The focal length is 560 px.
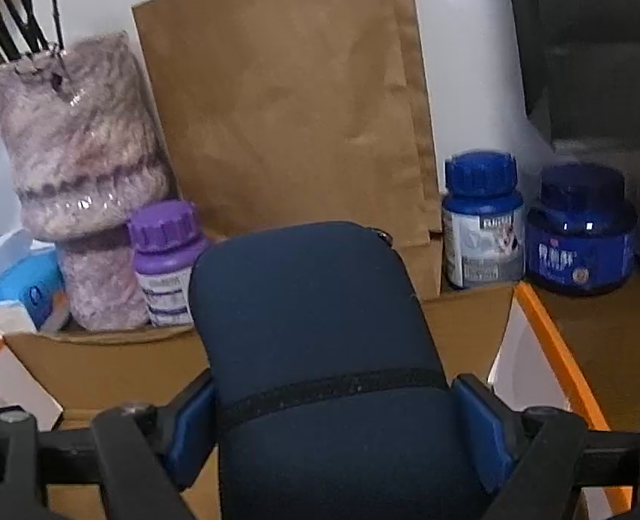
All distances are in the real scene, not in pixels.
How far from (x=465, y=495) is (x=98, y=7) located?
499mm

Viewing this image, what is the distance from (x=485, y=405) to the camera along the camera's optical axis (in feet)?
0.359

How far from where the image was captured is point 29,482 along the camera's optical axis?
6.8cm

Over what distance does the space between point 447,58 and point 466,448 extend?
36.7cm

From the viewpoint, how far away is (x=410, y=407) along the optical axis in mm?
118

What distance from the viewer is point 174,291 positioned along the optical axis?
0.401 metres

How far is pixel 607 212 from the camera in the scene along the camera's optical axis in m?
0.368

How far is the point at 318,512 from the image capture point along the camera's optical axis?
0.337ft

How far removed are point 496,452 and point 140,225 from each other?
0.344 m

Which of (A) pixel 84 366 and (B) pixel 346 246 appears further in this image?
(A) pixel 84 366

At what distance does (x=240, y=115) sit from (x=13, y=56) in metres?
0.186

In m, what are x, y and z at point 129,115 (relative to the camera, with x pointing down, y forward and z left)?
(-0.113, 0.410, 0.150)

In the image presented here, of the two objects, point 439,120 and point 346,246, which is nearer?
point 346,246

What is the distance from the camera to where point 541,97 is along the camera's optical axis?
325 millimetres

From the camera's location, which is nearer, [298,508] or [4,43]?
[298,508]

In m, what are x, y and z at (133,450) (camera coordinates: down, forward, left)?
(0.030, 0.081, 0.030)

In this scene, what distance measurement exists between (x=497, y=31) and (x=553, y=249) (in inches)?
6.88

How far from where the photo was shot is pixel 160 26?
395 millimetres

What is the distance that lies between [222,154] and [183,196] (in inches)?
2.51

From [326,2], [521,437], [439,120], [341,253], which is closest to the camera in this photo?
[521,437]

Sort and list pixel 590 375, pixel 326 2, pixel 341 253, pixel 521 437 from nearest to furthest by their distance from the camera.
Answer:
1. pixel 521 437
2. pixel 341 253
3. pixel 590 375
4. pixel 326 2

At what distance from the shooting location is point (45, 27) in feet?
1.396

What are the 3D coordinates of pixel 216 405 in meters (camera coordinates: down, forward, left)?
(0.034, 0.126, 0.024)
